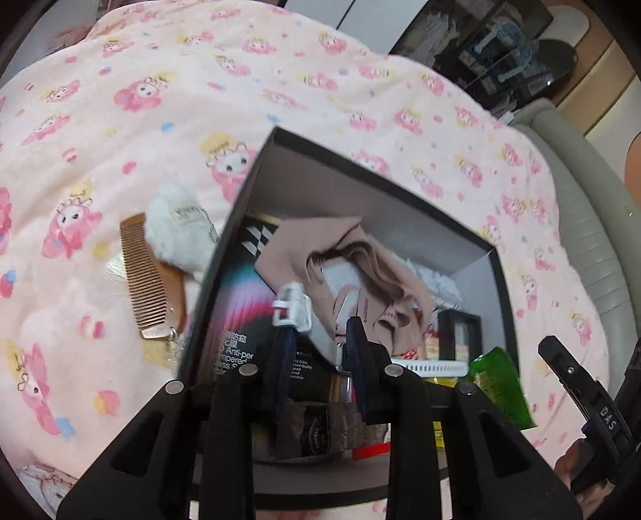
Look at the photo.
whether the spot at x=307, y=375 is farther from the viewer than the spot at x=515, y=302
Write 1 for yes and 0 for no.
0
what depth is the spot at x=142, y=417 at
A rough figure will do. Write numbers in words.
Five centimetres
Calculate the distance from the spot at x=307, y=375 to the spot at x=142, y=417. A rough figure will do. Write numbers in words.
Twelve centimetres
